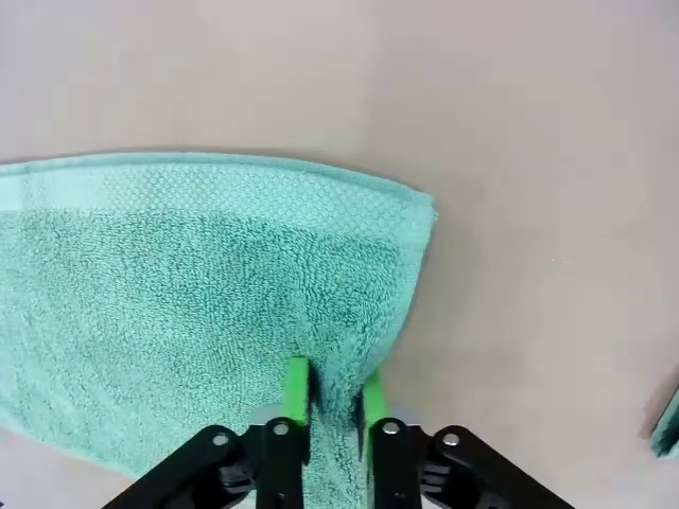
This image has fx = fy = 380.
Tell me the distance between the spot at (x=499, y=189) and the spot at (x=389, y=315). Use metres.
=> I get 0.059 m.
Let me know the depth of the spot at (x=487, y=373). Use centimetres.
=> Roughly 15.4 cm from the viewpoint.
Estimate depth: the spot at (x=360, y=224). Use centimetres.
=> 12.7 cm or so.
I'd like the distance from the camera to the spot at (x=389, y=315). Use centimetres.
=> Close to 13.1 cm.
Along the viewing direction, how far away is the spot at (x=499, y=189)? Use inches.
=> That's 4.9 in.
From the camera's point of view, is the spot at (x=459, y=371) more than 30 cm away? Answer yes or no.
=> No.
